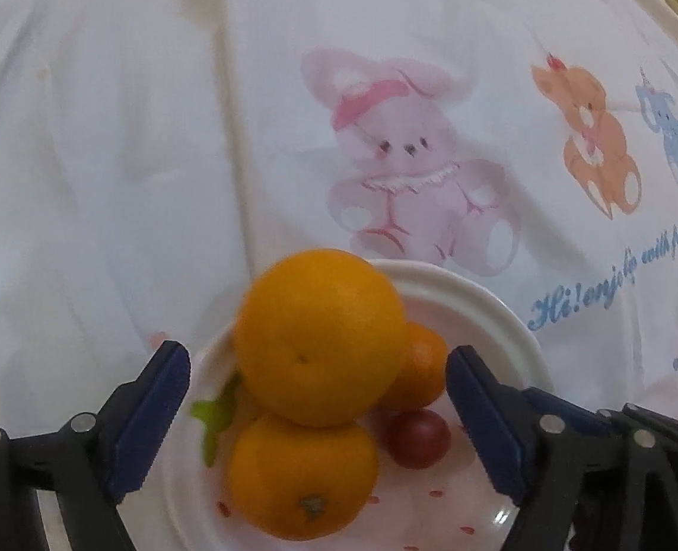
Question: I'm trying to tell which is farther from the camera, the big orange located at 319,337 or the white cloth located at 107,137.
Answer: the white cloth

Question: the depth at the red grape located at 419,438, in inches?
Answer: 6.1 inches

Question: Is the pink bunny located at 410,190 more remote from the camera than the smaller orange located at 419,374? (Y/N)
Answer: Y

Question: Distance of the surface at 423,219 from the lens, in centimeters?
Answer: 18.8 centimeters

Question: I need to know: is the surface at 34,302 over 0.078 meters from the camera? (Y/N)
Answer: Y

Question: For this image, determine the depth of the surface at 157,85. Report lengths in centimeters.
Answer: 16.3 centimeters

